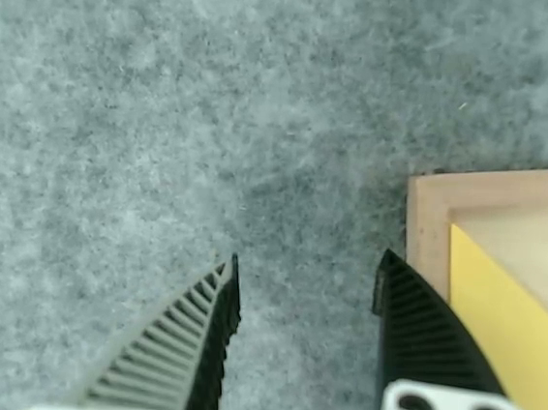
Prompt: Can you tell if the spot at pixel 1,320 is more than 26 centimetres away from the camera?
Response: no

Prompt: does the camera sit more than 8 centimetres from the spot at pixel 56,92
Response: yes

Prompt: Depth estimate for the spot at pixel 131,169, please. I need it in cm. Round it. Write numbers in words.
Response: thirteen centimetres

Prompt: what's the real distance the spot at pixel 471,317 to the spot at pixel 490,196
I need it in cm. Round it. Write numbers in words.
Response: four centimetres

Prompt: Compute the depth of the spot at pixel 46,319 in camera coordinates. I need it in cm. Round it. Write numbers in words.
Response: fourteen centimetres

